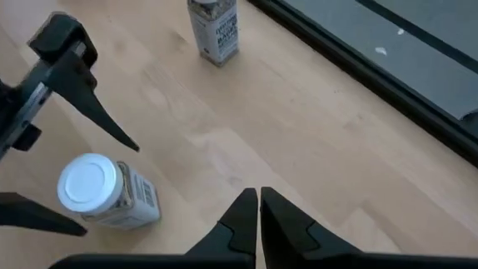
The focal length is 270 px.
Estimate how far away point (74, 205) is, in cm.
18.9
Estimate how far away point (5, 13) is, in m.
0.425
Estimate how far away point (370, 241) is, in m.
0.264
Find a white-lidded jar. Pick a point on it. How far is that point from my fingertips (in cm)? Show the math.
Where the fingertips would meet: pixel (257, 197), depth ~ 10.9 cm
White-lidded jar: pixel (105, 191), depth ~ 19.0 cm
Ahead = object depth - fingertip depth = 19.0 - 10.9 = 8.1 cm
Right of the fingertips ~ -10.0 cm
Down from the fingertips ~ 1.1 cm
Distance = sqrt(ahead**2 + right**2 + down**2) = sqrt(8.1**2 + (-10.0)**2 + 1.1**2) = 12.9 cm
